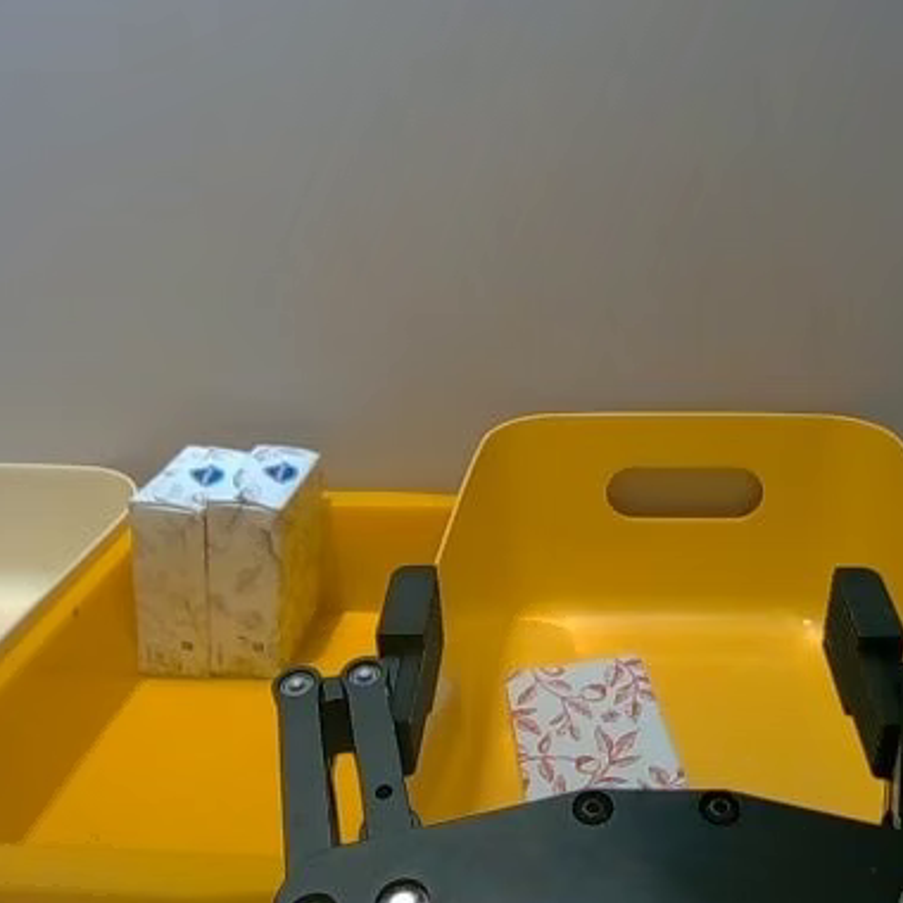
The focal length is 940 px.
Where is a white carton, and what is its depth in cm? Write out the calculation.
Position in the image: (267, 512)
Edges: (264, 445), (264, 676)
Size in the image = 676 - 445 = 231 px
Real size ≈ 11.3 cm
Distance = focal length * real size / size in the image = 940 * 11.3 / 231 = 46.0 cm
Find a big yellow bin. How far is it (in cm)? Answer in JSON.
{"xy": [39, 821], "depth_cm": 38.0}
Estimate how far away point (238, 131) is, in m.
0.438
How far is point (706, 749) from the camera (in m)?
0.424
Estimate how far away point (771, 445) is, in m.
0.475
